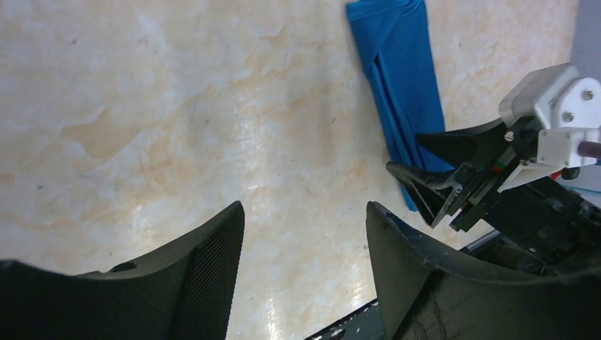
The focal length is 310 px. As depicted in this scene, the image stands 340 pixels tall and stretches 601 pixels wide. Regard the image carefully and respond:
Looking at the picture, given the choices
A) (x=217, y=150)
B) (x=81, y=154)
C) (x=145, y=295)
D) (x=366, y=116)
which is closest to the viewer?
(x=145, y=295)

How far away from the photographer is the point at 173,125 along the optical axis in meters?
0.221

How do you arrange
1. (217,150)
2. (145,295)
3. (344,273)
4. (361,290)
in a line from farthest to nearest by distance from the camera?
(361,290)
(344,273)
(217,150)
(145,295)

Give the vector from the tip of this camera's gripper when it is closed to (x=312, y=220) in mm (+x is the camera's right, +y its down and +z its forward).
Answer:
(7, 31, 159)

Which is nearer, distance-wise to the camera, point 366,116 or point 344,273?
point 366,116

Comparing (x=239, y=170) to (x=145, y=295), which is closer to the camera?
(x=145, y=295)

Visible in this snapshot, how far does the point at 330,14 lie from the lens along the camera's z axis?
27.6 centimetres

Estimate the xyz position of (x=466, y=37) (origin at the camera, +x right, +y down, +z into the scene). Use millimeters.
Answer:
(209, -172, 393)

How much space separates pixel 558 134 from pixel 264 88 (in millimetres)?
200

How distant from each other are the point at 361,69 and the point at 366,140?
7.4 cm

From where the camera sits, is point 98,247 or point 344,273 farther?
point 344,273

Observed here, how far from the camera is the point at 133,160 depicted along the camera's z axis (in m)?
0.210

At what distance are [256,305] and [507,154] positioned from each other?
0.818 feet

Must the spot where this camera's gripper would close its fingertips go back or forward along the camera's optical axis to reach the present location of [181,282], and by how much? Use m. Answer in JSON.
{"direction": "back", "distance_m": 0.074}

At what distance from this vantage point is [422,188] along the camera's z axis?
0.295 metres

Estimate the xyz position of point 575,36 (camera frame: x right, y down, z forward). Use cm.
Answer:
(51.8, -25.6, 58.1)

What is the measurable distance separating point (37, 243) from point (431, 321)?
0.230 metres

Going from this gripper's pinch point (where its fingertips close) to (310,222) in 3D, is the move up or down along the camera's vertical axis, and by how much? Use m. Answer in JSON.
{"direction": "down", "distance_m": 0.033}

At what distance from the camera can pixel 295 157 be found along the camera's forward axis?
28.3 centimetres

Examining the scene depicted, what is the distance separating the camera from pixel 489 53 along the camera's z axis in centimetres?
42.9

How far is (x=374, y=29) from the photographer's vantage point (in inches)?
11.18

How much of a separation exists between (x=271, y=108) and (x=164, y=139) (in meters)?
0.088

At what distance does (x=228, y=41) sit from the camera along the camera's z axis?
23.1 cm

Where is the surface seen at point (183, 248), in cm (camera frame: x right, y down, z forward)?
(-3.6, 2.3, 8.9)

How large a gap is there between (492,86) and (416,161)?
210 mm

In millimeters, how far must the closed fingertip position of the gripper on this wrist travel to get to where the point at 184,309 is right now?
80

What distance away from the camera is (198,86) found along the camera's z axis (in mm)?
225
